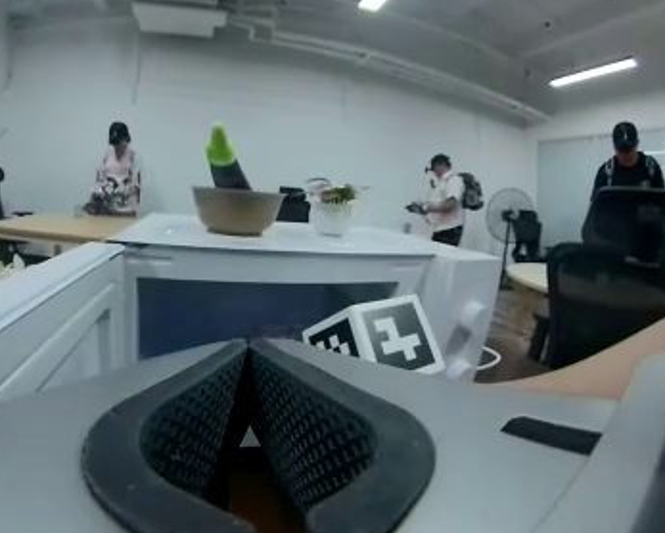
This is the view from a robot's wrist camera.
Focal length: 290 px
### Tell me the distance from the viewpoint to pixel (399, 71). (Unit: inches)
approximately 130.5 inches

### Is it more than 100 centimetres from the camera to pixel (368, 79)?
yes

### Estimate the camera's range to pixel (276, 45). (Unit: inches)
approximately 111.4 inches

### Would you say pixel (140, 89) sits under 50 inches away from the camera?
no

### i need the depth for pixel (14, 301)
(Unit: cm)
approximately 8.2 centimetres

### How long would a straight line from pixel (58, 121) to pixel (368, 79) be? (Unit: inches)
approximately 157.1 inches

